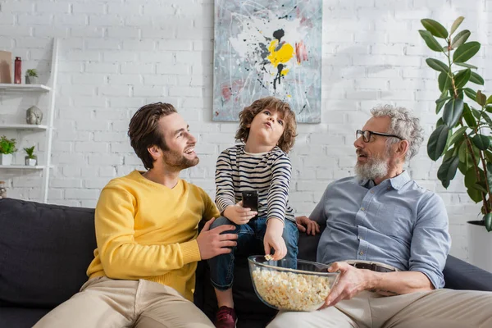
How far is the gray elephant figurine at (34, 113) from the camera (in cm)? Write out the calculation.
Edge pixels: (34, 105), (34, 124)
True span ~ 14.8 cm
Span in the image = 124 - 105 = 19 px
Focal length ~ 460 px
Depth = focal length * true span / span in the image = 460 * 14.8 / 19 = 358.3 cm
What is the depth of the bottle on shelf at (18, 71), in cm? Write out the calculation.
Edge pixels: (17, 56), (17, 83)
True span ~ 20.8 cm
Span in the image = 83 - 56 = 27 px
Depth = focal length * true span / span in the image = 460 * 20.8 / 27 = 354.4 cm
